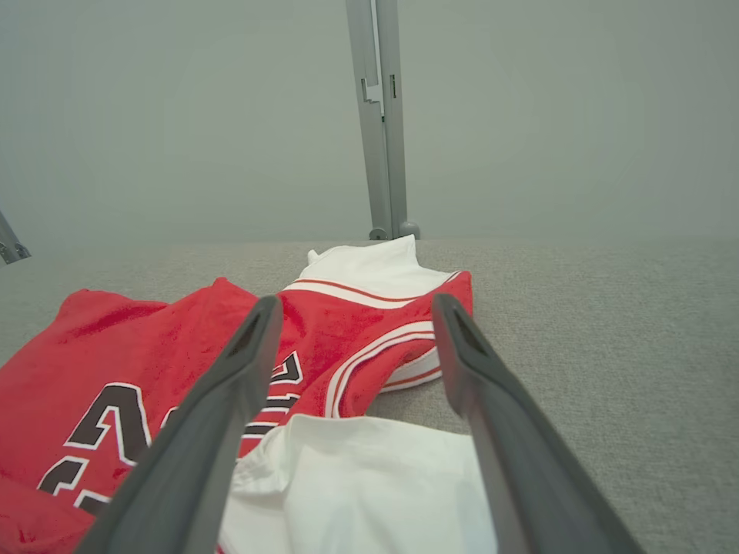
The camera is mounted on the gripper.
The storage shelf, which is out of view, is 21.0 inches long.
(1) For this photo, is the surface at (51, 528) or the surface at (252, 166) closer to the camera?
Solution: The surface at (51, 528).
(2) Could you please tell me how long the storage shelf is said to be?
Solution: 21.0 inches
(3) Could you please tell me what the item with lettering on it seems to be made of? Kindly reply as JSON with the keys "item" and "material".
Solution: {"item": "item with lettering", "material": "fabric"}
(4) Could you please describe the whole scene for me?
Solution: A red garment with black and white lettering and white striped trim lies crumpled on a grey surface, with white material beside it. Two grey gripper fingers reach in from the bottom of the view. Behind them are a plain pale grey-green backdrop and a metal upright.
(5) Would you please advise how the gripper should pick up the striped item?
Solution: Pinch a raised fold gently.
